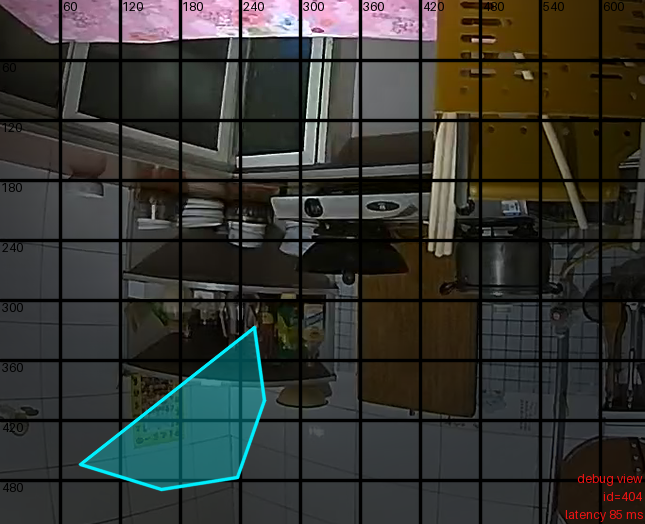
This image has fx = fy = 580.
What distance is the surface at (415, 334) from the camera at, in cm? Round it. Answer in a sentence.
I'd say 188 centimeters.
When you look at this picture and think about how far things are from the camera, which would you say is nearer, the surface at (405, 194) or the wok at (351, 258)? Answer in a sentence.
It's the surface at (405, 194).
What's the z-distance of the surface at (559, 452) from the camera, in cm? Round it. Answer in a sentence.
It's 160 centimeters away.
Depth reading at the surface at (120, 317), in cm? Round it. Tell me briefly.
About 197 centimeters from the camera.
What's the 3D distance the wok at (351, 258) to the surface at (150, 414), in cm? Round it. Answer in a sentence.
My estimate is 107 centimeters.
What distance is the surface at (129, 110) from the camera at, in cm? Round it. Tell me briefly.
Roughly 131 centimeters from the viewpoint.
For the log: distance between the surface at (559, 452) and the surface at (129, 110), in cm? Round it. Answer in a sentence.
The distance is about 151 centimeters.
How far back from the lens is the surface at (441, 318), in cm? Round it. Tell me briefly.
Depth: 182 centimeters.
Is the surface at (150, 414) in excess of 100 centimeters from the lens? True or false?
True
